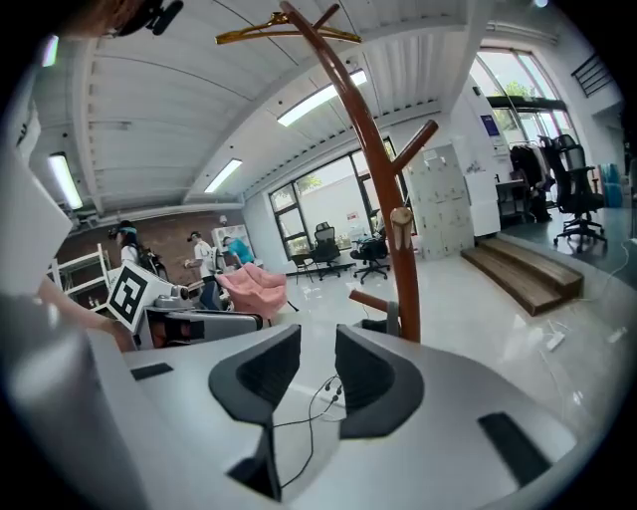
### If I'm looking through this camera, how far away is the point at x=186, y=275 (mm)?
Around 3060 mm.

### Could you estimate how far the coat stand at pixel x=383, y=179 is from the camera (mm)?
The depth is 181 mm.

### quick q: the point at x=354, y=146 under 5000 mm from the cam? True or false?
true

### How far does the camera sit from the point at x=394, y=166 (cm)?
Looks like 18.0 cm.

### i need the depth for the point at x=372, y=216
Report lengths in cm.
It's about 337.2 cm away.

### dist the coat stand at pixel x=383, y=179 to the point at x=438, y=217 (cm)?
Looks like 281.3 cm.

